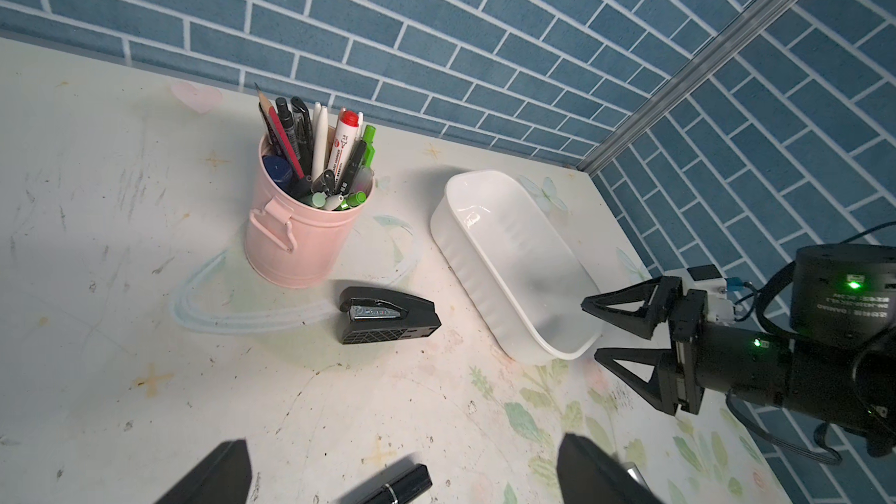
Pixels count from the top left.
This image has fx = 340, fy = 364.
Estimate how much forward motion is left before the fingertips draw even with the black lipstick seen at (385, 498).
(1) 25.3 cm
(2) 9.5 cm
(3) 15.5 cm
2
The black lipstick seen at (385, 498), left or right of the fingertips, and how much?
1.3 cm left
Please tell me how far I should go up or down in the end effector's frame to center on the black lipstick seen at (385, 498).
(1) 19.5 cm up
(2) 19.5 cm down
2
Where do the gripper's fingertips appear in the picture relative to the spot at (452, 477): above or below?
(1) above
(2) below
1
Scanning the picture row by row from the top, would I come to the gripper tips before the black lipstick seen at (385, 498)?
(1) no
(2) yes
2
